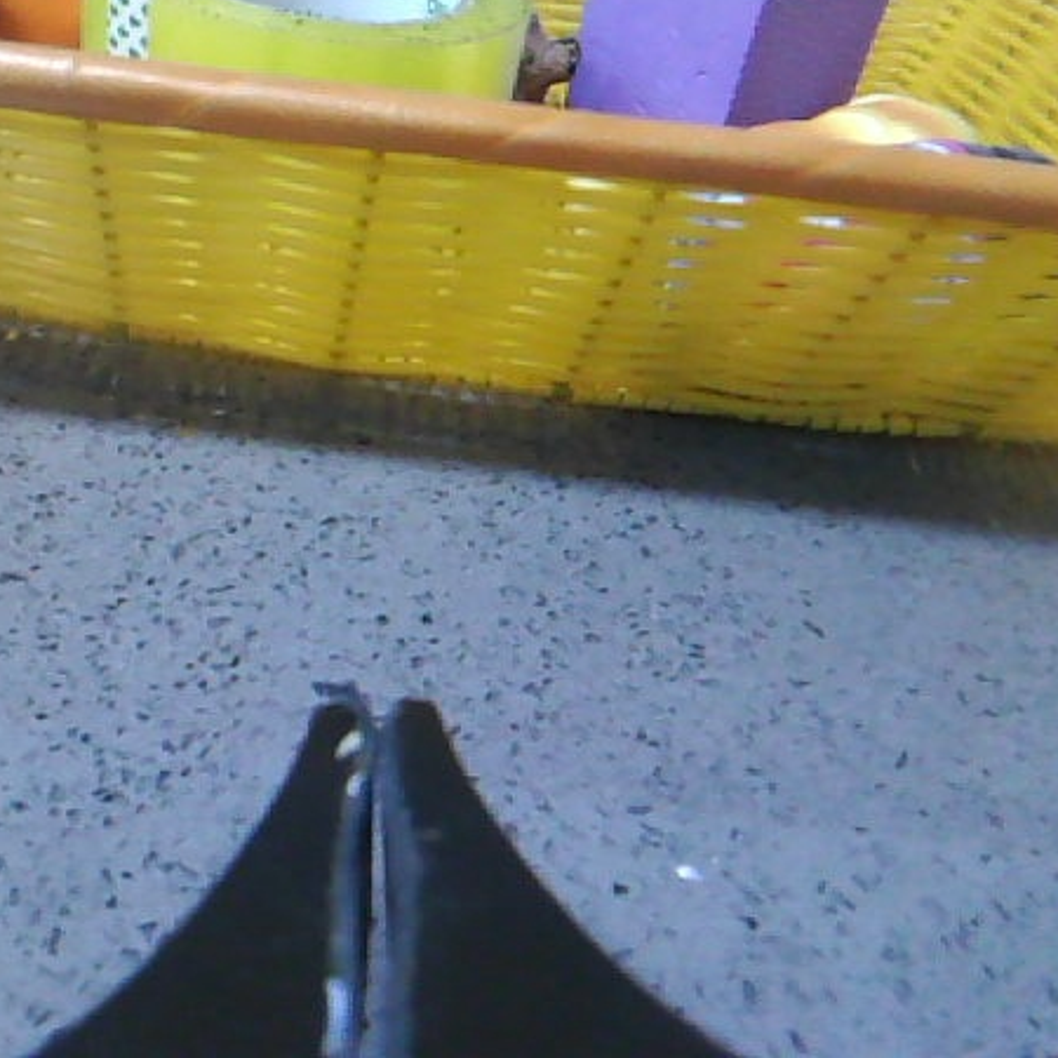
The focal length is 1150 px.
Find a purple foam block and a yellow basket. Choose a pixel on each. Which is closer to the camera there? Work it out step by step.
Purple foam block: pixel (713, 24), depth ≈ 31.4 cm
Yellow basket: pixel (349, 229), depth ≈ 19.3 cm
Depths: 19.3 < 31.4
Closer: yellow basket
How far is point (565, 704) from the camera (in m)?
0.18
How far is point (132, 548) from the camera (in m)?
0.20
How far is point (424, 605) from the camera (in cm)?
19.7
